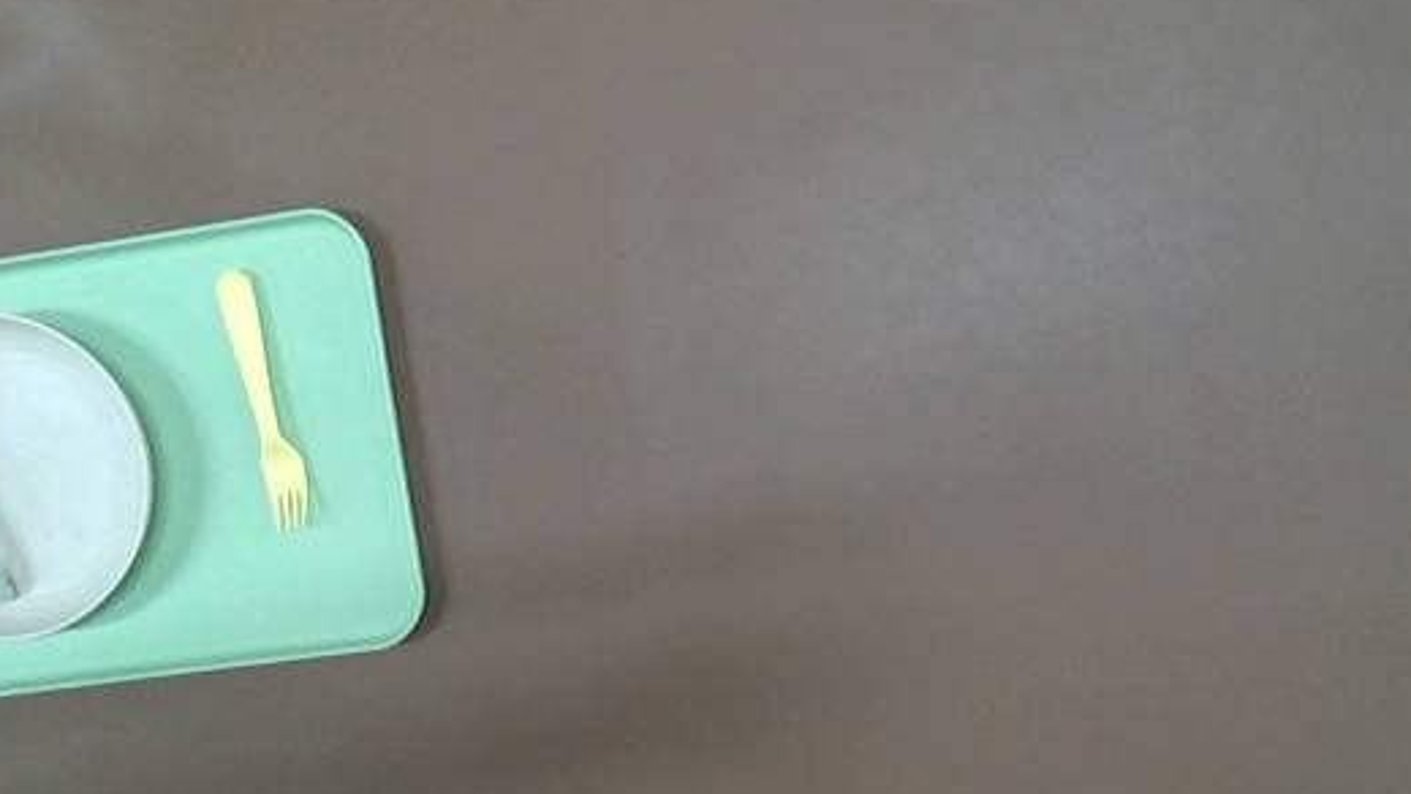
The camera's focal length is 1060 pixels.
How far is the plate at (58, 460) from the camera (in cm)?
64.7
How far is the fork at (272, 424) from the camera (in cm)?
63.7
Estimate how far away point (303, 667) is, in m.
0.65
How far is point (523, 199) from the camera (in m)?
0.61
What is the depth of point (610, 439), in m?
0.62
